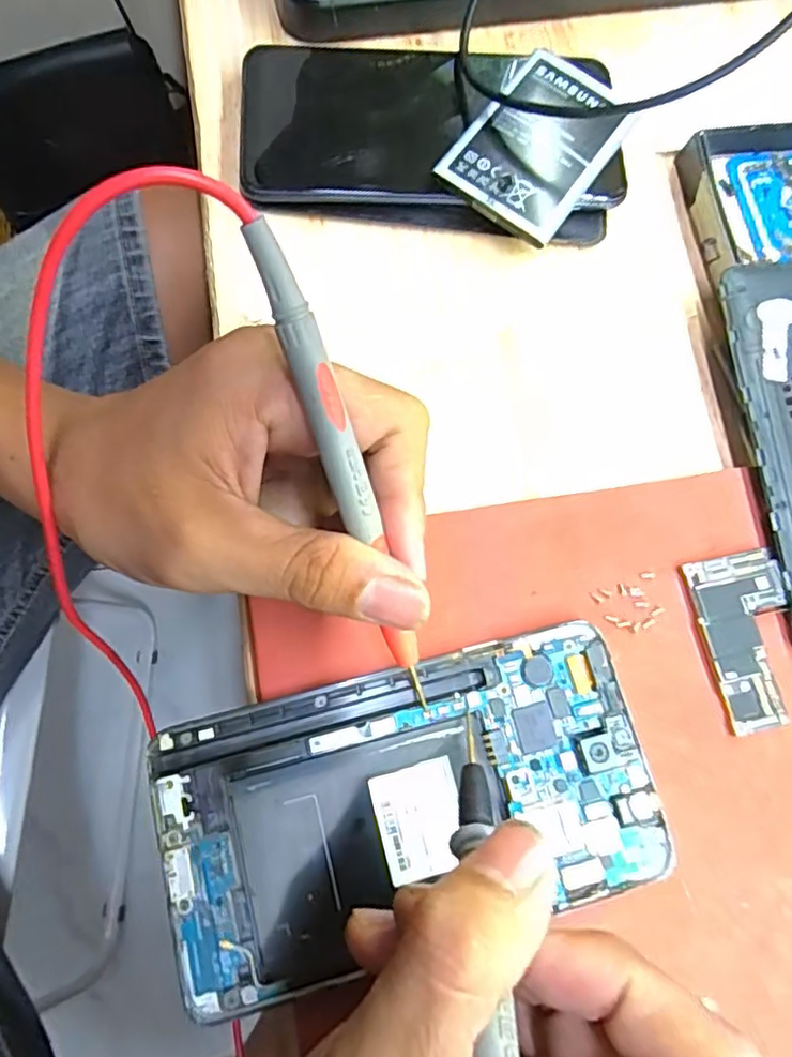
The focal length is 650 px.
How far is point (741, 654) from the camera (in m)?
0.218
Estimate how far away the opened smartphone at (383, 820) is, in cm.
19.8
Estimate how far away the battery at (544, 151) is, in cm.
26.1
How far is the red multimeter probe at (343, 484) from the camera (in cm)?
17.2
